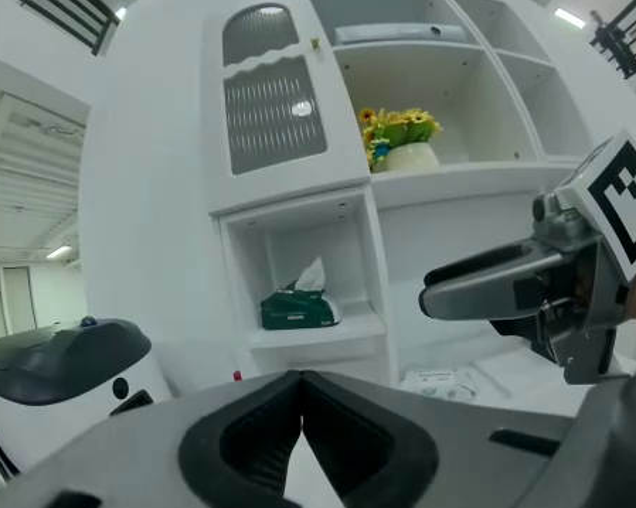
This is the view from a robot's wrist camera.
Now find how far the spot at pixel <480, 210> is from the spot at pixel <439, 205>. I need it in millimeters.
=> 139 mm
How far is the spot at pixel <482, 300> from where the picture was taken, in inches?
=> 4.8 in
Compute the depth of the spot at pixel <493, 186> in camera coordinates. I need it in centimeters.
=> 46.3 cm
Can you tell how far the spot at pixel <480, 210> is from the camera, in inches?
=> 22.1 in
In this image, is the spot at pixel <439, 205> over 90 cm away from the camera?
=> no
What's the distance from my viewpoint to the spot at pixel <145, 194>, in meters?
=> 0.675 m
